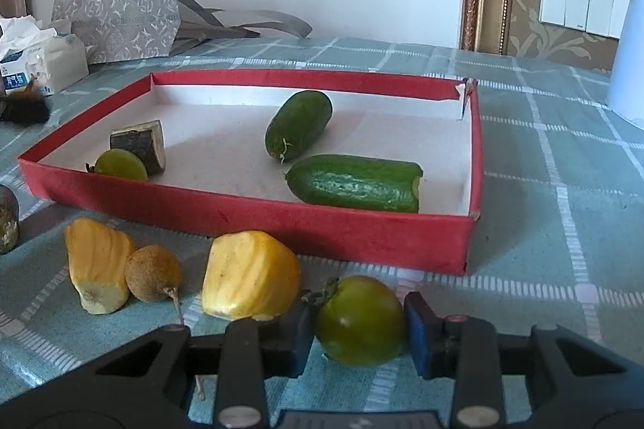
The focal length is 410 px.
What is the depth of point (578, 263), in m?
0.195
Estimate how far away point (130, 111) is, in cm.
34.2
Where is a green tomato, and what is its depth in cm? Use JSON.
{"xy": [360, 324], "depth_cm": 12.1}
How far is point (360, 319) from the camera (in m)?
0.121
